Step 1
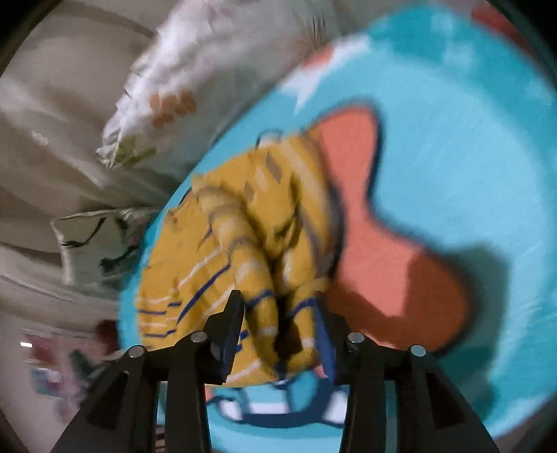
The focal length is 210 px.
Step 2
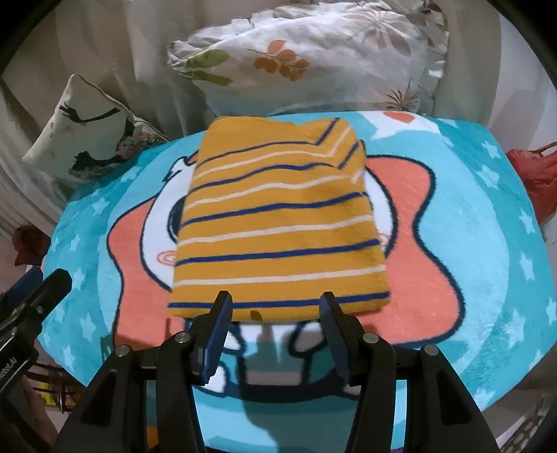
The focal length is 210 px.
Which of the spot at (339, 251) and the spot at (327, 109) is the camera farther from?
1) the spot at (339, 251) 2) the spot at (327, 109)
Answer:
2
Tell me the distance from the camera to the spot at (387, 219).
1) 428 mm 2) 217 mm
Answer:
2
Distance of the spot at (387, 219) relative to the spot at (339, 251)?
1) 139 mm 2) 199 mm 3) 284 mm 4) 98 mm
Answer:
4
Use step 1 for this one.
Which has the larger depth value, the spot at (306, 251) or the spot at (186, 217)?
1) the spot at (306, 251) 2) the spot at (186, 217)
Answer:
2
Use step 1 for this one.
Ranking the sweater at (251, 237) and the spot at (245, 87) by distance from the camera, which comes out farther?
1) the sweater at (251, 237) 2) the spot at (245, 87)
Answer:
2
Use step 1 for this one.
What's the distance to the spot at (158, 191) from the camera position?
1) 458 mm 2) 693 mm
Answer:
1
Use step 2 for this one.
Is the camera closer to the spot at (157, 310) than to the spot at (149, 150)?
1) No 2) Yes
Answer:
2
